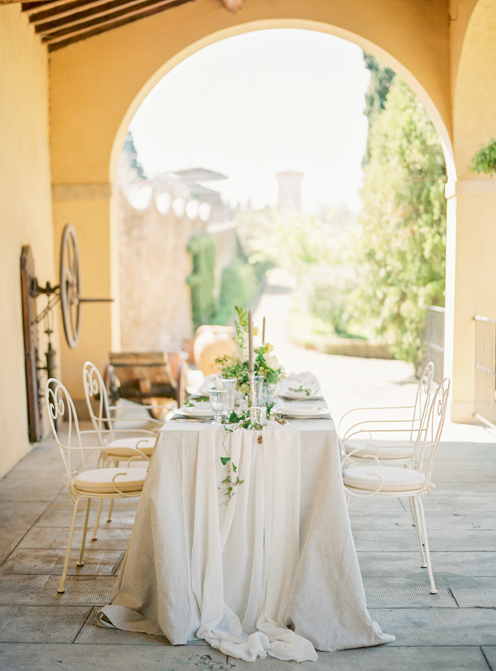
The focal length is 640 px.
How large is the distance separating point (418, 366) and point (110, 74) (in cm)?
549

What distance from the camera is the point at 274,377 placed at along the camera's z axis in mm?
3188

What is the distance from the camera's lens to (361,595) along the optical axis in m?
2.47

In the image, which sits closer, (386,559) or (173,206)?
(386,559)

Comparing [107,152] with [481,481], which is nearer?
[481,481]

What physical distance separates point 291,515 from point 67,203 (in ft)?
16.1

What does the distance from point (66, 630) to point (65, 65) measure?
18.3 feet

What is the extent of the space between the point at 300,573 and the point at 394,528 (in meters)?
1.34

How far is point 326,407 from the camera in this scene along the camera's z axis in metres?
3.24

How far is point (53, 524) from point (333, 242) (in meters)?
13.4

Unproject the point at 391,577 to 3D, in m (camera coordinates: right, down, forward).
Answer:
(0.67, 1.14, 3.02)

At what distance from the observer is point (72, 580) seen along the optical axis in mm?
3018

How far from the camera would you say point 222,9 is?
6.27 meters

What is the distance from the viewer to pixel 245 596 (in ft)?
8.52

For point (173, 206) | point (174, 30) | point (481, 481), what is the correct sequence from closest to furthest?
1. point (481, 481)
2. point (174, 30)
3. point (173, 206)

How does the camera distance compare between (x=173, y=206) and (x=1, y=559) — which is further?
(x=173, y=206)

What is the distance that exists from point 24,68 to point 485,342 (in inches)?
193

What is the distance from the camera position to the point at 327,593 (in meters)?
2.49

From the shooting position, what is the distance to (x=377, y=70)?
11266 mm

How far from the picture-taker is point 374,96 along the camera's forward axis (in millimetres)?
11422

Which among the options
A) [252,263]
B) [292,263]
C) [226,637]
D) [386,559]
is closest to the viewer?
[226,637]

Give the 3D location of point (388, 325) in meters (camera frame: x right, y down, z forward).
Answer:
(2.01, -0.14, 9.17)

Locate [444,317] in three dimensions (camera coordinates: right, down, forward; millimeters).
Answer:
(2329, -208, 7637)
